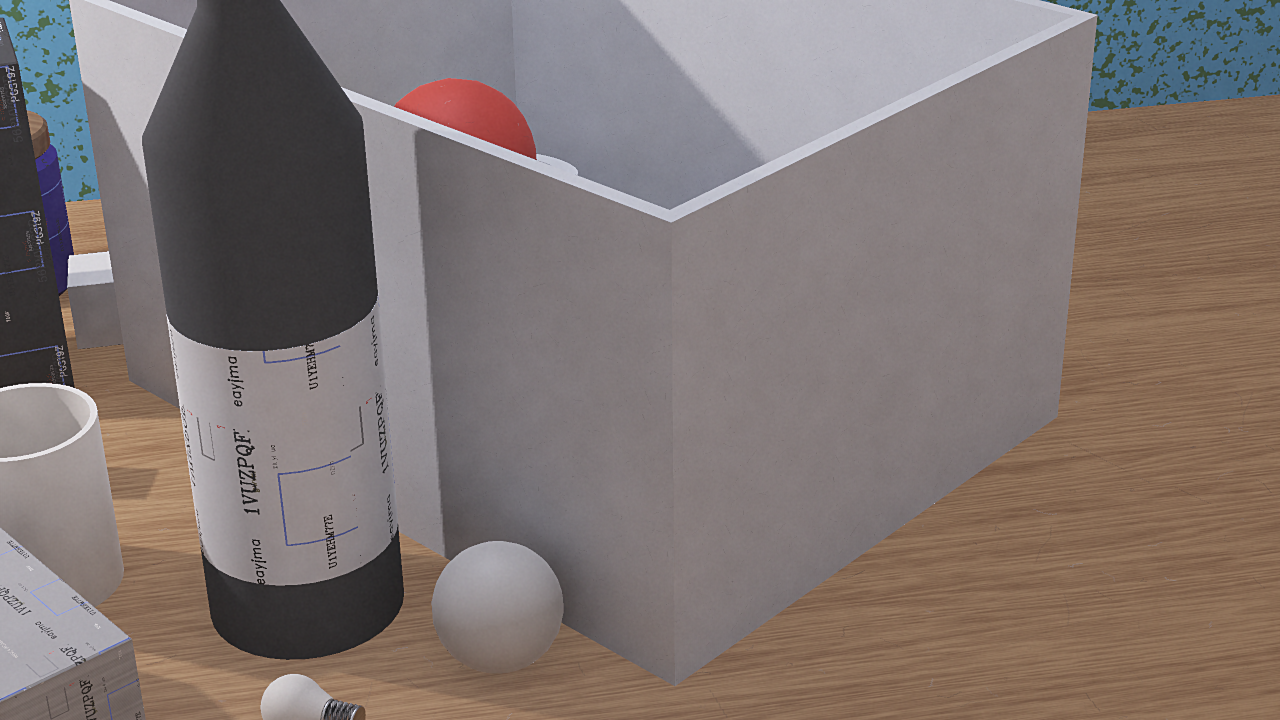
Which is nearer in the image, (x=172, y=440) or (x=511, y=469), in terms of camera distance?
(x=511, y=469)

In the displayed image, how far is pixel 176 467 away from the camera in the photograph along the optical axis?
1.036 metres

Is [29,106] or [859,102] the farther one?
[29,106]

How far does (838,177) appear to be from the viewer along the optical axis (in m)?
0.842

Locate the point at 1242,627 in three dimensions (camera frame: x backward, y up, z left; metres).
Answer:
(-0.906, -0.119, -0.268)

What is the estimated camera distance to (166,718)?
33.93 inches

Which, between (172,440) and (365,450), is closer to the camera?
(365,450)

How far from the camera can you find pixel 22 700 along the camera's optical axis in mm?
772

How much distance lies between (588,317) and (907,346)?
0.178m

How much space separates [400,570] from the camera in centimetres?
92.4

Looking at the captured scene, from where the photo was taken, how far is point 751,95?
1120 millimetres

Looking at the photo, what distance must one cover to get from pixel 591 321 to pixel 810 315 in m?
0.099

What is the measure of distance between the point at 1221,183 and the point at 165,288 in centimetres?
75.3

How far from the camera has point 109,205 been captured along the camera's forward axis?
1.057 meters

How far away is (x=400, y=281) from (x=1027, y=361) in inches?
12.76

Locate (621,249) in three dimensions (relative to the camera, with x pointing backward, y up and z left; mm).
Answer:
(-793, 43, 7)

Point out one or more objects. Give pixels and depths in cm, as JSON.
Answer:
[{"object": "ball", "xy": [497, 607], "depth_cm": 85.1}]

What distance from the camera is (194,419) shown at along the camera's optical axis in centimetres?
85.2
